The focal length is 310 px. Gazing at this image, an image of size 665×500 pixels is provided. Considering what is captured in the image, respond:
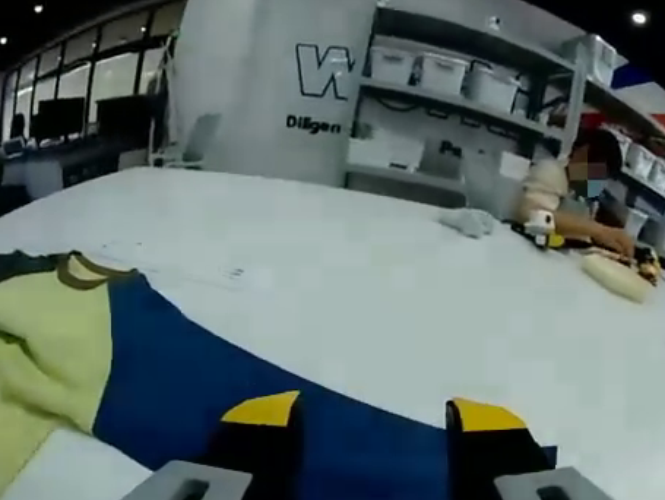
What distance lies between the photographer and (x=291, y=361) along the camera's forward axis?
24.3cm

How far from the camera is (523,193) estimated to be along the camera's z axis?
0.887m

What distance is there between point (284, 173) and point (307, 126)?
0.440 meters

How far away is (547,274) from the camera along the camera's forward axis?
50.6cm

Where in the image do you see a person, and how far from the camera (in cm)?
(579, 192), 87.0 cm

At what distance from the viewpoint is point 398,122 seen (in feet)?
7.509

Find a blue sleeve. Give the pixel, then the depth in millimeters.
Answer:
(316, 426), 186 millimeters

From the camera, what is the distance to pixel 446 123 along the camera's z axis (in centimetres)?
224.5

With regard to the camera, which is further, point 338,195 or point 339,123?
point 339,123

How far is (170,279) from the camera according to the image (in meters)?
0.326

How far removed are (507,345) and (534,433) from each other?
4.88 inches

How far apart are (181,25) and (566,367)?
3037 millimetres

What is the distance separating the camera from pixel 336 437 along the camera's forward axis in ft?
0.585

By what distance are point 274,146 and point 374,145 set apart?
97.9cm

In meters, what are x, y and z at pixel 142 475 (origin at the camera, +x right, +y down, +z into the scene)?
(-0.119, 0.132, 0.121)

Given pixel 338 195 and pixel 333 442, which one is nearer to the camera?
pixel 333 442

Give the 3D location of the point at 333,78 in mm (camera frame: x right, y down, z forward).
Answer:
(-15, -1385, 2220)

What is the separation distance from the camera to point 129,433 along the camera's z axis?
0.472ft

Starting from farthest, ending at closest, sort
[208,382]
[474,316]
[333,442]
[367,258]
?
[367,258] > [474,316] > [208,382] > [333,442]
